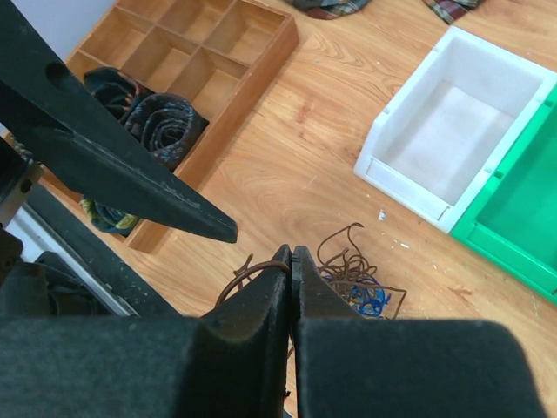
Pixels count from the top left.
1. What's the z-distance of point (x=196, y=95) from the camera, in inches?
20.6 in
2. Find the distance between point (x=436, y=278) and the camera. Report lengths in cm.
38.1 cm
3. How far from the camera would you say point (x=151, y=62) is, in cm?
54.0 cm
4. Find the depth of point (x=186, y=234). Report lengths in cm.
46.7 cm
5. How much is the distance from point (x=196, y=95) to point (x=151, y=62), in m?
0.084 m
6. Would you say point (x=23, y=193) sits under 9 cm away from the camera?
No
